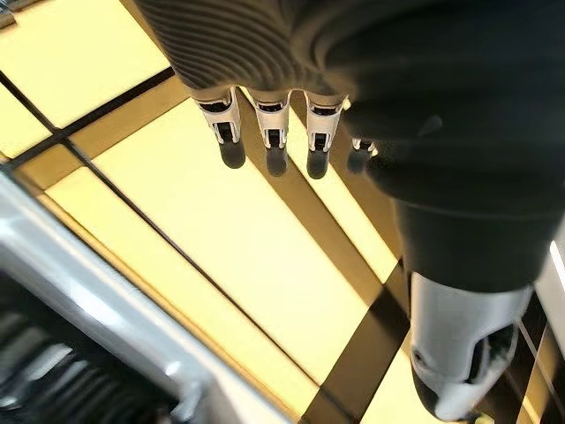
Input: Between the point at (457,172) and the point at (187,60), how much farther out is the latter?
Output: Approx. 23 millimeters
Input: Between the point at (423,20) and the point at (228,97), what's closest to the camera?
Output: The point at (423,20)
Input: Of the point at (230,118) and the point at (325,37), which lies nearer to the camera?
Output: The point at (325,37)
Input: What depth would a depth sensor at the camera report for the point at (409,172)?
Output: Approx. 62 millimeters
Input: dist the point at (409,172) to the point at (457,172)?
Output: Approx. 9 millimeters
